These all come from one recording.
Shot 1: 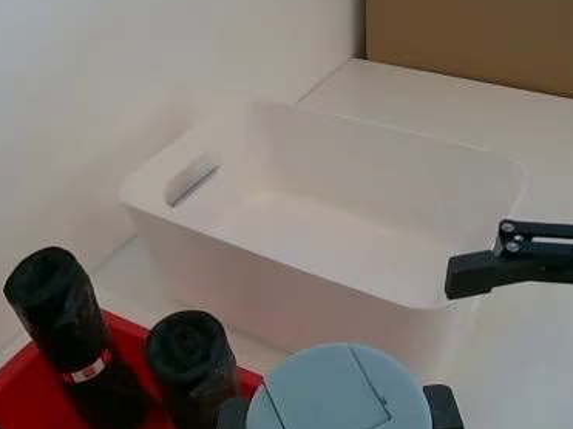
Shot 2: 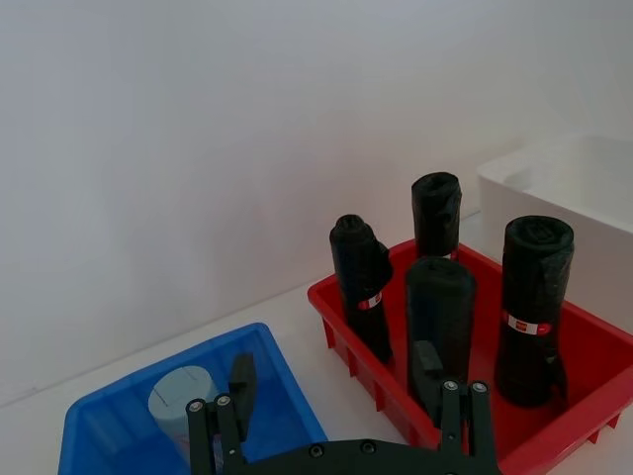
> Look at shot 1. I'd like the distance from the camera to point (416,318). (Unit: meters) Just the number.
0.384
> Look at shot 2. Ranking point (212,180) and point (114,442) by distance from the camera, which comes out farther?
point (212,180)
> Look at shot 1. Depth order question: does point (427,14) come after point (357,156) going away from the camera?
Yes.
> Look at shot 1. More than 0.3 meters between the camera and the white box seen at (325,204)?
Yes.
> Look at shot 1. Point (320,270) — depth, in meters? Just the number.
0.575
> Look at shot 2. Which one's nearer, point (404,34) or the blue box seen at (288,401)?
blue box seen at (288,401)
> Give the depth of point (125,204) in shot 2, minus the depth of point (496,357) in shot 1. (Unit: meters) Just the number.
-0.085
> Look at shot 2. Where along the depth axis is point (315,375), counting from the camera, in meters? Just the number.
0.399
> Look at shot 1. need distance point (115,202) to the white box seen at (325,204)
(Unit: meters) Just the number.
0.211
